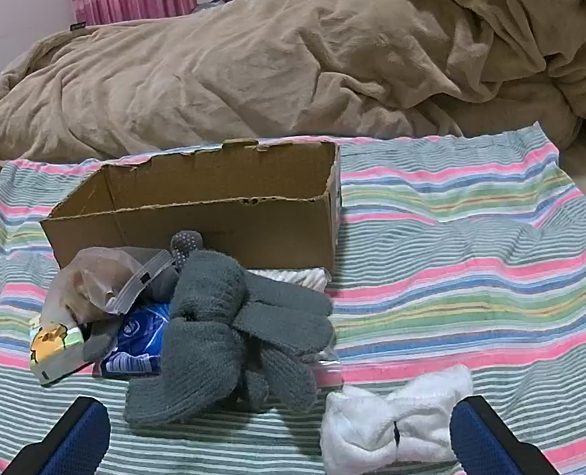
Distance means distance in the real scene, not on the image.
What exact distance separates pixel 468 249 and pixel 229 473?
25.2 centimetres

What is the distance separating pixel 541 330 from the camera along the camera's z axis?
0.899 feet

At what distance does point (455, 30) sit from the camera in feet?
1.542

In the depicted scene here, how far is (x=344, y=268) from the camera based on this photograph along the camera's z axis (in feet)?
1.102

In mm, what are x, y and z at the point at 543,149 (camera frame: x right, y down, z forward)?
(304, -114, 431)

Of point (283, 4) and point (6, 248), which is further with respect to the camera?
point (283, 4)

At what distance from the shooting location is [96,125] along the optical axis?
595 millimetres

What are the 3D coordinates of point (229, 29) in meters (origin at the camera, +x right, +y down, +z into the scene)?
(-0.104, -0.358, 0.641)

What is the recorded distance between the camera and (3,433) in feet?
0.703

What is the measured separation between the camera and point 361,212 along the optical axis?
0.396m

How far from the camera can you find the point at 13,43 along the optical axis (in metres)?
1.944

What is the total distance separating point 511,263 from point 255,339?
23.7 cm

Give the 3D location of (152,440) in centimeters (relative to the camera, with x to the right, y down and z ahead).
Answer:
(-8.4, 12.1, 21.7)

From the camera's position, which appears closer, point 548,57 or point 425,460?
point 425,460

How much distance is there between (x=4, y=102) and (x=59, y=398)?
0.721 metres

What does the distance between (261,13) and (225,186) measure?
441mm

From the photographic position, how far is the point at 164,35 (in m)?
0.753

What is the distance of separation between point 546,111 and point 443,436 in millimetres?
561

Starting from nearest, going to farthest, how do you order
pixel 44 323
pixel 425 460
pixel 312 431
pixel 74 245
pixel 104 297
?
pixel 425 460, pixel 312 431, pixel 104 297, pixel 44 323, pixel 74 245

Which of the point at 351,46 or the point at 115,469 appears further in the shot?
the point at 351,46

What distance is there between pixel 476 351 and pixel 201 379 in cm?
18.1

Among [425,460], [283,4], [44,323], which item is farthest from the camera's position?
[283,4]

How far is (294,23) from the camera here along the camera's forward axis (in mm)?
516
